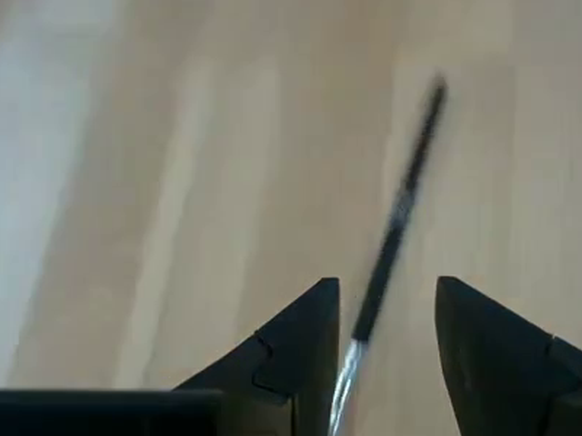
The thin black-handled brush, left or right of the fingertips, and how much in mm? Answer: right by 11
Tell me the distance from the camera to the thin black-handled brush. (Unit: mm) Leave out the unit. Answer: 181
